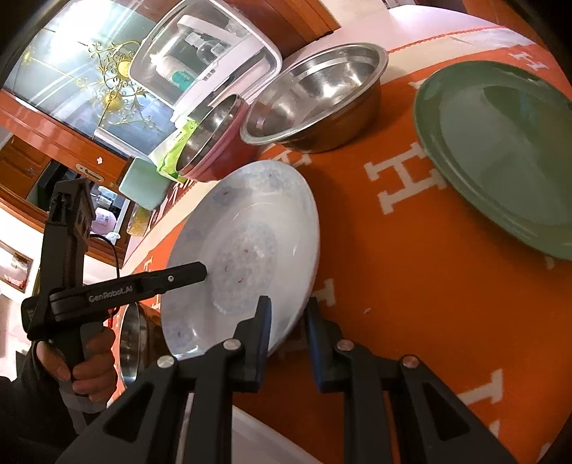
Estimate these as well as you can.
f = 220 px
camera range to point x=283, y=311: 12.4 cm.
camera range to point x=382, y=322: 10.1 cm.
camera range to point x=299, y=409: 10.6 cm.
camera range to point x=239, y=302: 16.0 cm.
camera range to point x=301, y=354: 12.2 cm.
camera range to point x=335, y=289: 12.5 cm.
